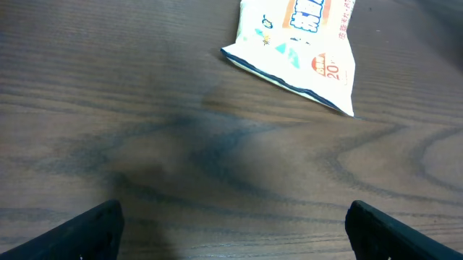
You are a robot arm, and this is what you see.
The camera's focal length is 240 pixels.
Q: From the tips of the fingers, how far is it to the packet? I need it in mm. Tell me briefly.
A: The packet is located 164 mm from the end effector's fingertips.
